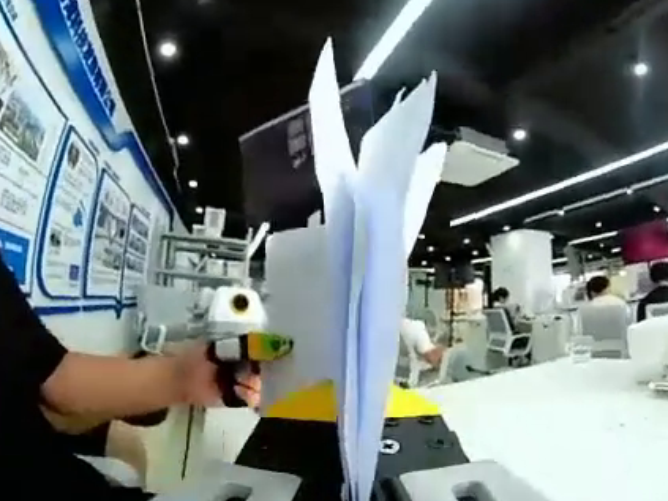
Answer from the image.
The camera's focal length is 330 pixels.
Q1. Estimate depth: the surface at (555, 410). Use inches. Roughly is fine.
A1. Roughly 19 inches

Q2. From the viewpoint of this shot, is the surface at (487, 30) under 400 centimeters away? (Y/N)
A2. Y

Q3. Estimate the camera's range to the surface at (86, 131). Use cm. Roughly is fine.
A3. Roughly 177 centimeters

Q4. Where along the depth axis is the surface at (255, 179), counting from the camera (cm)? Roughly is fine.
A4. Roughly 117 centimeters

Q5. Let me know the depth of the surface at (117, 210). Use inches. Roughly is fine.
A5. Roughly 109 inches

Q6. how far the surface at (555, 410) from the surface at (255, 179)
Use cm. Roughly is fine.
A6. Roughly 114 centimeters

